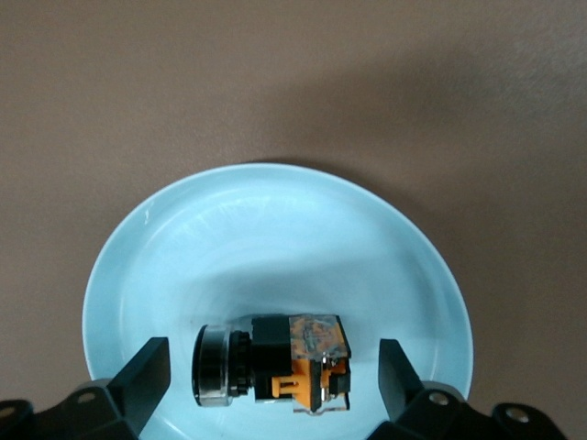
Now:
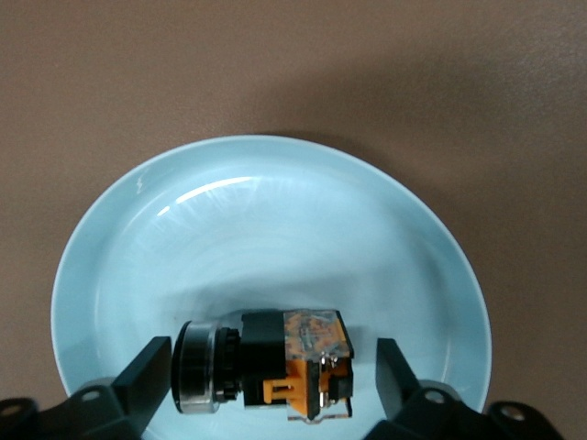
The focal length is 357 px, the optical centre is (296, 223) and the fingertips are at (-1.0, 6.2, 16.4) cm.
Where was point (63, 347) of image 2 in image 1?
[92, 349]
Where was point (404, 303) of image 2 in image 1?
[395, 306]
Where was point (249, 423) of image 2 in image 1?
[259, 416]
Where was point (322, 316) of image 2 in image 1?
[323, 321]
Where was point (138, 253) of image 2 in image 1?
[158, 264]
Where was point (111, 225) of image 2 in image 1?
[135, 240]
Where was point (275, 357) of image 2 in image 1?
[282, 357]
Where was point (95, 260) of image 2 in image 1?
[121, 272]
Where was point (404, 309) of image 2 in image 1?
[396, 311]
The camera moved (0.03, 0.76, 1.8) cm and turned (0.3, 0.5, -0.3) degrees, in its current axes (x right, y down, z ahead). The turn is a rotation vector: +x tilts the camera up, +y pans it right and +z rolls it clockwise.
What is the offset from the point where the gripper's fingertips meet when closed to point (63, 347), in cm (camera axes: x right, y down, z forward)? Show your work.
In image 1: (92, 349)
Lens distortion: small
With the camera's turn undone = (92, 349) rotated by (-0.3, -0.5, 0.3) degrees = (87, 351)
Parallax in x = 87 - 63 = 24 px
Pixels from centre = 87 - 296 = -209 px
Depth = (focal length * move right - pixels from centre * move ahead) / parallax = (357 * 0.03 - (-209) * 1.8) / 24 = (10.71 - (-376.2)) / 24 = 386.91 / 24 = 16.1 cm
Right of the camera = (x - centre x) * depth / focal length = (63 - 296) * 16.1 / 357 = -10.5 cm
Down from the camera = (y - centre y) * depth / focal length = (347 - 223) * 16.1 / 357 = 5.6 cm
From the fingertips = (right, down, depth) - fingertips = (-10.5, 5.6, 16.1) - (-1.0, 6.2, 16.4) = (-9.5, -0.6, -0.3) cm
Would closing now pinch that exact spot? no
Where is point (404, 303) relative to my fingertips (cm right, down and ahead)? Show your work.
In image 1: (395, 306)
Lens distortion: small, but the point shifts too little to triangulate reliably
Estimated depth ≈ 14.9 cm
Right of the camera = (x - centre x) * depth / focal length = (404 - 296) * 14.9 / 357 = 4.5 cm
Down from the camera = (y - centre y) * depth / focal length = (303 - 223) * 14.9 / 357 = 3.3 cm
From the fingertips = (right, down, depth) - fingertips = (4.5, 3.3, 14.9) - (-1.0, 6.2, 16.4) = (5.5, -2.9, -1.5) cm
Would closing now pinch that exact spot? no
